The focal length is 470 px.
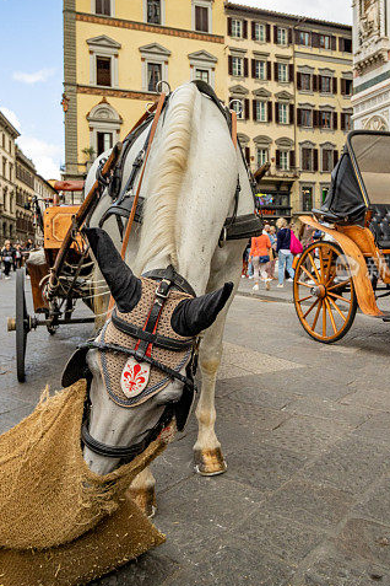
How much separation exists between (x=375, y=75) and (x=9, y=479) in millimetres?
19262

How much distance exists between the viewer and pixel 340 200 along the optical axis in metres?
4.77

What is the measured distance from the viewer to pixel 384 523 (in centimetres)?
178

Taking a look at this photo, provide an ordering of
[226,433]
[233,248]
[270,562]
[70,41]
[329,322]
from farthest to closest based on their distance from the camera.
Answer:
[70,41] > [329,322] > [226,433] > [233,248] > [270,562]

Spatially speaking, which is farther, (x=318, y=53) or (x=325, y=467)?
(x=318, y=53)

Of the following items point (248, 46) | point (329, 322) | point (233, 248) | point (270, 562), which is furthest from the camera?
point (248, 46)

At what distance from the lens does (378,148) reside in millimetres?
5107

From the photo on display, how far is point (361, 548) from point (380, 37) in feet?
61.9

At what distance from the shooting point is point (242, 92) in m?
31.2

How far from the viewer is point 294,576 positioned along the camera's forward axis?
1504mm

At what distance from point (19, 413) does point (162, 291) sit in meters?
2.13

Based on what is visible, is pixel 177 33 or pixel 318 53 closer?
pixel 177 33

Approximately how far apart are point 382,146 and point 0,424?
4.62 m

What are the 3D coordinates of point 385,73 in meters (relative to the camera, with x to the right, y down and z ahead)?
(6.86, -7.91, 16.36)

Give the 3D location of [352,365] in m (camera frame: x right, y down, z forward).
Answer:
(1.37, 0.62, 4.10)

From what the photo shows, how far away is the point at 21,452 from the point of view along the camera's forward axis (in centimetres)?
126

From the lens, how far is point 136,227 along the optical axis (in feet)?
6.03

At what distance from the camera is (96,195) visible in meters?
2.78

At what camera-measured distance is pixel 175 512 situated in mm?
1858

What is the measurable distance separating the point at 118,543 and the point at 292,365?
2855 mm

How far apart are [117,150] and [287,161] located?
32.3 meters

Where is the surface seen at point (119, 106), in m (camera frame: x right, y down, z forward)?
(-4.19, -10.44, 25.72)

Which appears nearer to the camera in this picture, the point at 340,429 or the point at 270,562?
the point at 270,562
